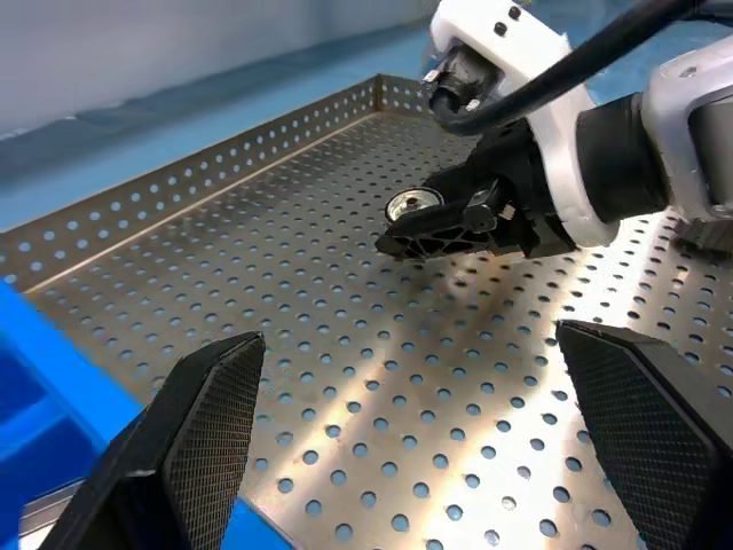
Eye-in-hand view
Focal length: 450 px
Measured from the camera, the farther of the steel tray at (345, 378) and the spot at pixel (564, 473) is the steel tray at (345, 378).
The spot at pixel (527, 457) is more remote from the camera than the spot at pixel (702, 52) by 4.4 cm.
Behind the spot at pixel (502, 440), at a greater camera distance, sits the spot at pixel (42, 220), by 7.6 cm.
